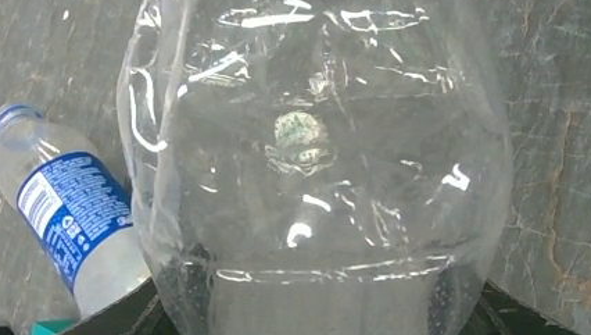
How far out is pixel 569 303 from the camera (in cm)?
21.4

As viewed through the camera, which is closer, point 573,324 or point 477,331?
point 477,331

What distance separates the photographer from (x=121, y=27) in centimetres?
41.9

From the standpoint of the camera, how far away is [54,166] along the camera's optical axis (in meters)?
0.352

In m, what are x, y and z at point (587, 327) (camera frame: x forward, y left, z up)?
(0.208, -0.106, -0.058)

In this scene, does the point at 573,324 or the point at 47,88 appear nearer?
the point at 573,324

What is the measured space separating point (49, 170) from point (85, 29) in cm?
14.1

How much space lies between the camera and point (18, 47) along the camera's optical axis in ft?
1.664

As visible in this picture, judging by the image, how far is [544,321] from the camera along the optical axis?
0.094 metres

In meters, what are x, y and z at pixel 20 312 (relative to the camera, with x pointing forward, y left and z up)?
(0.449, 0.202, -0.106)

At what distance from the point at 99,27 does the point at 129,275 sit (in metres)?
0.199

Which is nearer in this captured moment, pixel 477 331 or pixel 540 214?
pixel 477 331

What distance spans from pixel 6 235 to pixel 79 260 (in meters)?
0.201

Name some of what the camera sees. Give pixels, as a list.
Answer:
- unlabelled bottle [315, 196]

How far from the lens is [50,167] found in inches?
13.83

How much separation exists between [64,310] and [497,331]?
0.381 m

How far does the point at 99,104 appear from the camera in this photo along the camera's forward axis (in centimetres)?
42.2

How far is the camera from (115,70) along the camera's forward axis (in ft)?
1.361
